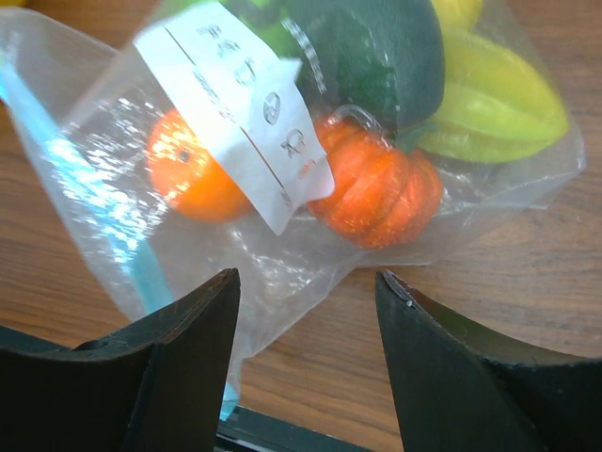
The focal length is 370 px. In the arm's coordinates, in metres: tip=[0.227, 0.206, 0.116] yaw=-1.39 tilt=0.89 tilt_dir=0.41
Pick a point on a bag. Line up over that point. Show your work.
Bag: at (293, 143)
Going straight down, the gripper lands at: (348, 255)
Gap right in the image ≈ -0.004 m
Gap up in the image ≈ 0.053 m
Image right, in the arm's axes = (cos(yaw), sin(yaw)) = (cos(-1.39), sin(-1.39)) = (0.180, -0.984)
Image up, in the arm's axes = (-sin(yaw), cos(yaw)) = (0.984, 0.180)
Move = gap right * image right + gap up * image up = -0.004 * (0.180, -0.984) + 0.053 * (0.984, 0.180) = (0.051, 0.013) m
Goal = tip + move = (0.227, 0.206) + (0.051, 0.013) = (0.278, 0.219) m
Distance to move = sqrt(0.051^2 + 0.013^2) = 0.053 m
Lined up to begin with (within 0.02 m)? 0.053 >= 0.02, so no
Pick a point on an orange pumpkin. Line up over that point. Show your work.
Orange pumpkin: at (386, 200)
Going straight down, the gripper lands at: (348, 255)
Gap right in the image ≈ 0.029 m
Gap up in the image ≈ 0.032 m
Image right, in the arm's axes = (cos(yaw), sin(yaw)) = (cos(-1.39), sin(-1.39)) = (0.180, -0.984)
Image up, in the arm's axes = (-sin(yaw), cos(yaw)) = (0.984, 0.180)
Move = gap right * image right + gap up * image up = 0.029 * (0.180, -0.984) + 0.032 * (0.984, 0.180) = (0.037, -0.023) m
Goal = tip + move = (0.227, 0.206) + (0.037, -0.023) = (0.264, 0.183) m
Distance to move = sqrt(0.037^2 + (-0.023)^2) = 0.044 m
Lined up to begin with (within 0.02 m)? 0.044 >= 0.02, so no
